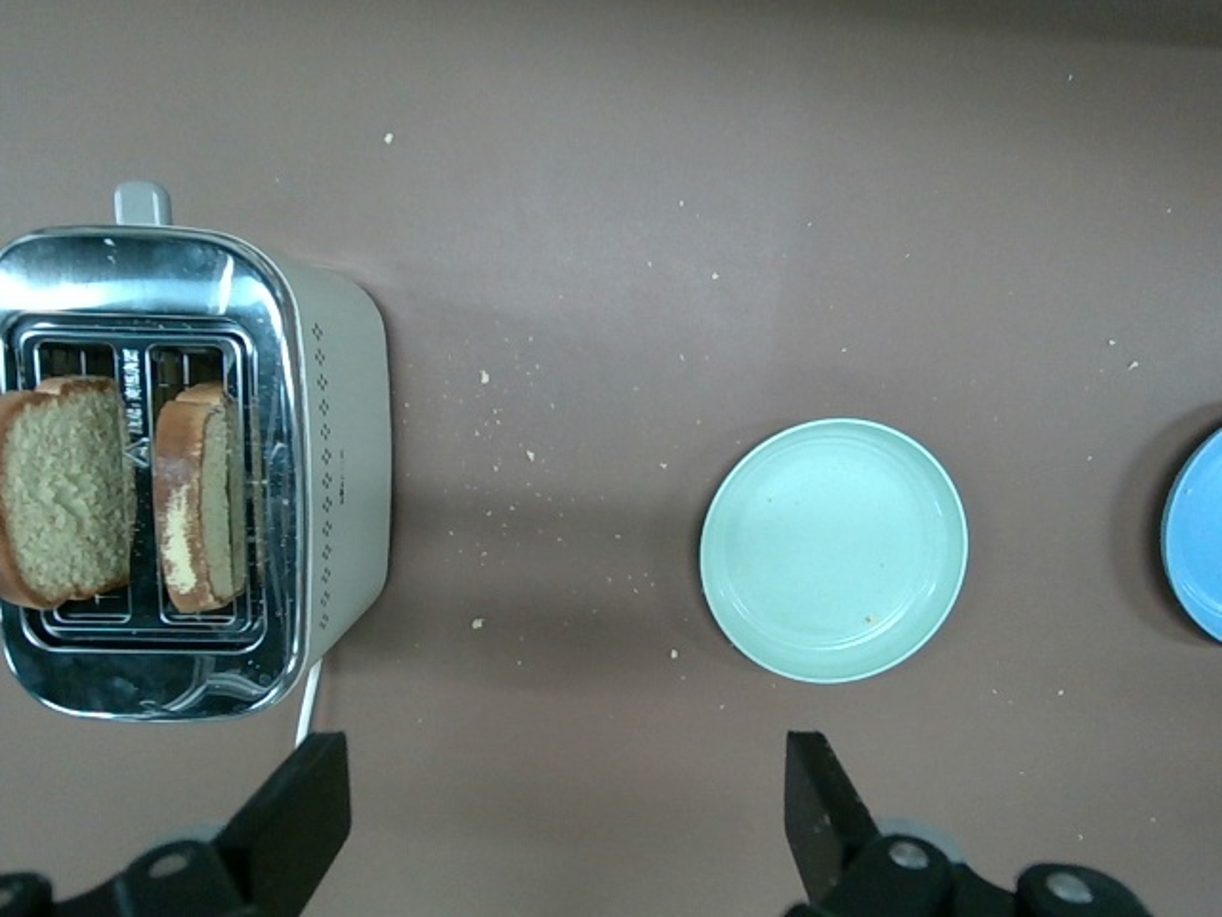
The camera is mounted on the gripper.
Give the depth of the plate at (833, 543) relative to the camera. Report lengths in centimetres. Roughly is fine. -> roughly 55 centimetres
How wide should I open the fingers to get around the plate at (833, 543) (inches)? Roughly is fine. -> roughly 8 inches
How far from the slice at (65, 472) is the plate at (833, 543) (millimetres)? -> roughly 474 millimetres
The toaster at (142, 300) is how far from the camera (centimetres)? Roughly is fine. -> roughly 35 centimetres
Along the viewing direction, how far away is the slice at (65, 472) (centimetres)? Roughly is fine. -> roughly 34 centimetres
